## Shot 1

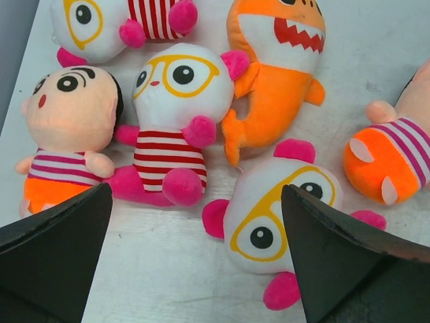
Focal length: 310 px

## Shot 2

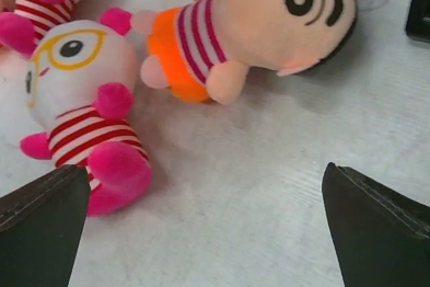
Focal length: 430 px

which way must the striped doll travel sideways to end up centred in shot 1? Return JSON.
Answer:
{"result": "right"}
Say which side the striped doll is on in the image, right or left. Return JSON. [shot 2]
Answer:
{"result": "left"}
